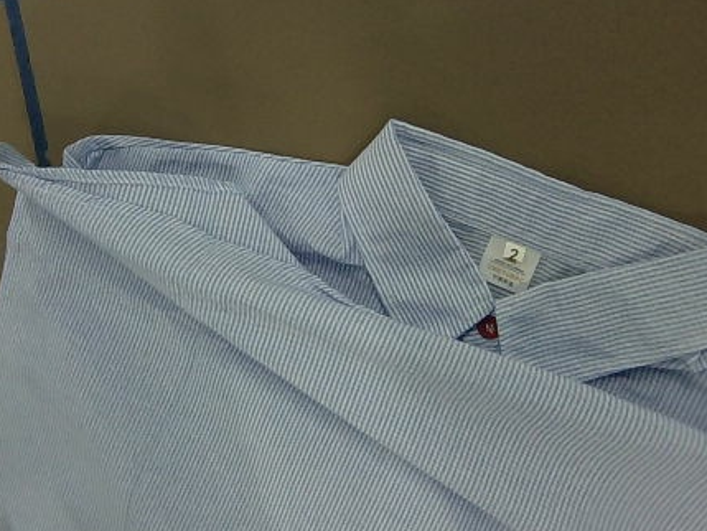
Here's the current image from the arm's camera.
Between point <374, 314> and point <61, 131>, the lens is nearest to point <374, 314>.
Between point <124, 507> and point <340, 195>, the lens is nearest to point <340, 195>.
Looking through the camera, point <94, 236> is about 43 centimeters away.
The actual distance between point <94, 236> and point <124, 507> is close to 16 centimeters.
